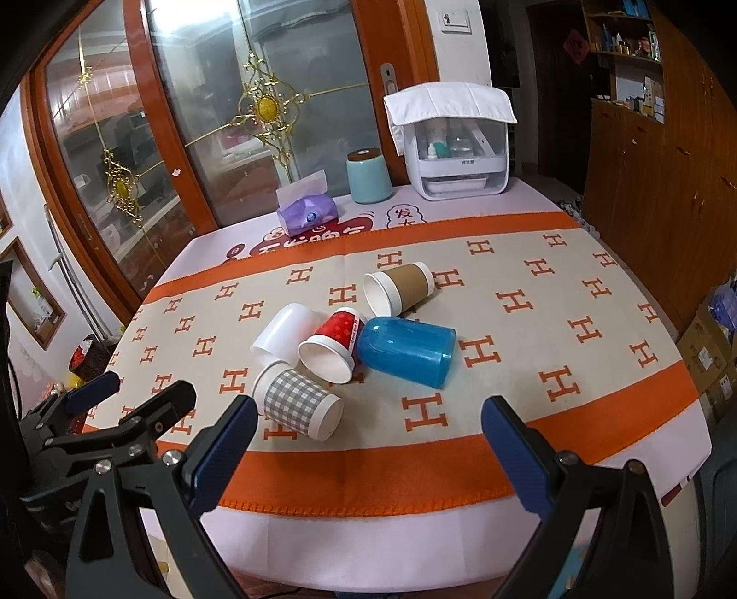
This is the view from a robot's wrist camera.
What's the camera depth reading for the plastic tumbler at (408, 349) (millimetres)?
304 mm
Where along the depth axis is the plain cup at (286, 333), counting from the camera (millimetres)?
356 mm
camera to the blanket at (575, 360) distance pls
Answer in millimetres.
299 mm
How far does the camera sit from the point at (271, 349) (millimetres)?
337 mm
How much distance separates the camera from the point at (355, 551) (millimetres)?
206 mm
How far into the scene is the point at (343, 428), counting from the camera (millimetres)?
306 mm
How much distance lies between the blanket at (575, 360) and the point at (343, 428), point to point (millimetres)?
312 mm
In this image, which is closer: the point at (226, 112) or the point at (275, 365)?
The point at (275, 365)
